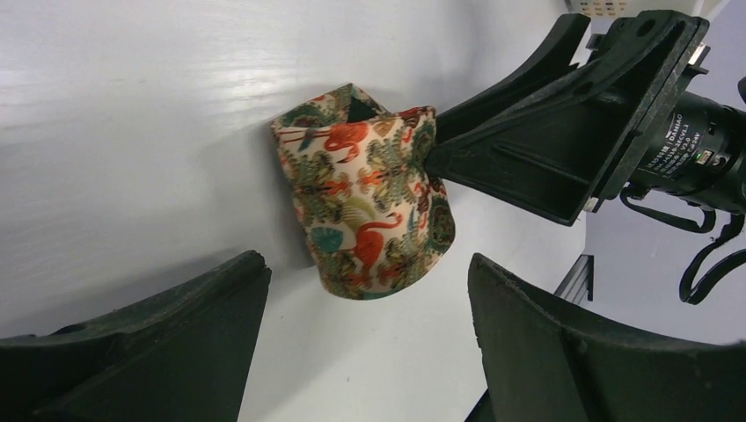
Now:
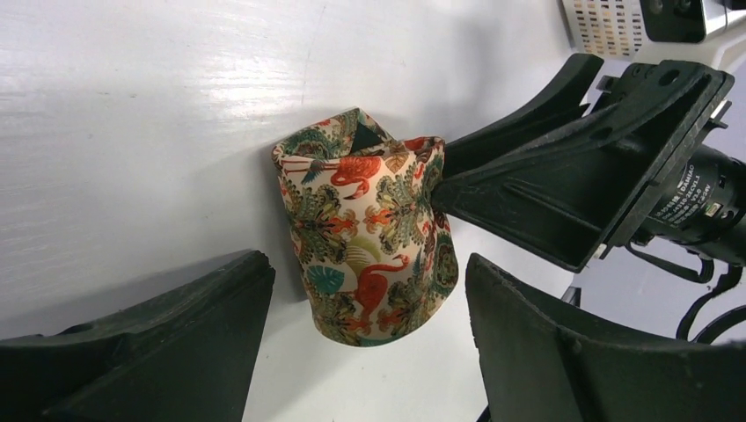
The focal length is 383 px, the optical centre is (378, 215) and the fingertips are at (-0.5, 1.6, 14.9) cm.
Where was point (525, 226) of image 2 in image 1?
[517, 185]
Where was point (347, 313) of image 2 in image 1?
[348, 269]
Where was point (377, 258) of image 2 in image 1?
[372, 217]
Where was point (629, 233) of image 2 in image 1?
[620, 185]
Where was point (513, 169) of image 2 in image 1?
[500, 130]
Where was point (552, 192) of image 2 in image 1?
[540, 150]
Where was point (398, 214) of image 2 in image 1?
[388, 174]
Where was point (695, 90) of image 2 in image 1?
[670, 37]
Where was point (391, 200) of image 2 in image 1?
[381, 162]
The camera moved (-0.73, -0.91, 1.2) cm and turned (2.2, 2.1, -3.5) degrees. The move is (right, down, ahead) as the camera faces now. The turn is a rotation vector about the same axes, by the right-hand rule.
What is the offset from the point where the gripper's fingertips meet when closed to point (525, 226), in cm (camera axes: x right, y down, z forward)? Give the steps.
Match in image 1: (517, 185)
Lens distortion: small
Without the rotation = (517, 185) rotated by (-2.2, -2.1, 3.5) degrees = (502, 208)
Shift in x = 502 - 525 = -23 px
Pixels from centre = 502 - 378 = 124 px
Depth = (focal length · move right - pixels from centre · move ahead) / shift = (383 · (-0.73) - 124 · 1.2) / (-23) = (-279.59 - 148.8) / (-23) = -428.39 / (-23) = 18.6 cm
Right of the camera = (x - centre x) · depth / focal length = (525 - 378) · 18.6 / 383 = 7.1 cm
Down from the camera = (y - centre y) · depth / focal length = (226 - 215) · 18.6 / 383 = 0.5 cm
From the fingertips = (right, down, depth) - fingertips = (7.1, 0.5, 18.6) - (-0.5, 1.6, 14.9) = (7.6, -1.1, 3.7) cm
If I closed now, would that point be between the fingertips? no
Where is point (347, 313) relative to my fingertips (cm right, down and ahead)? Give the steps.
Match in image 1: (348, 269)
Lens distortion: small
Without the rotation = (348, 269) rotated by (-2.2, -2.1, 3.5) degrees = (330, 282)
Shift in y = 282 - 313 = -31 px
Pixels from centre = 282 - 215 = 67 px
Depth = (focal length · move down - pixels from centre · move ahead) / shift = (383 · (-0.91) - 67 · 1.2) / (-31) = (-348.53 - 80.4) / (-31) = -428.93 / (-31) = 13.8 cm
Right of the camera = (x - centre x) · depth / focal length = (347 - 378) · 13.8 / 383 = -1.1 cm
Down from the camera = (y - centre y) · depth / focal length = (313 - 215) · 13.8 / 383 = 3.5 cm
From the fingertips = (right, down, depth) - fingertips = (-1.1, 3.5, 13.8) - (-0.5, 1.6, 14.9) = (-0.6, 1.9, -1.1) cm
If I closed now, would that point be between the fingertips? yes
